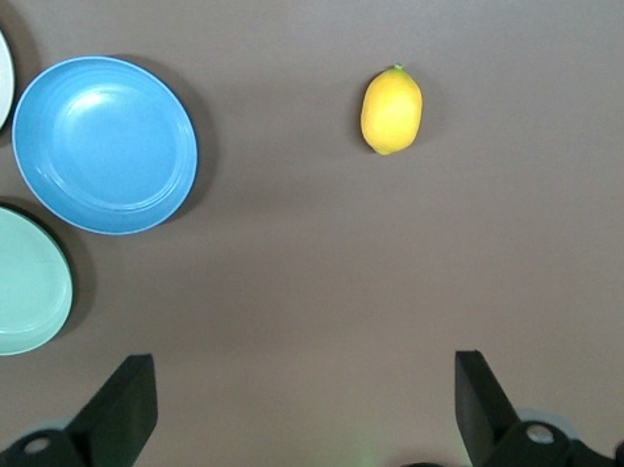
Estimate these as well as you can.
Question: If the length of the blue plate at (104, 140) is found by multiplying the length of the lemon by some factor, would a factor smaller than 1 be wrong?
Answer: Yes

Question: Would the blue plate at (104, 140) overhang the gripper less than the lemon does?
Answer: No

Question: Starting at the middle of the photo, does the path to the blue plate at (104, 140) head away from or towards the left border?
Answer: Towards

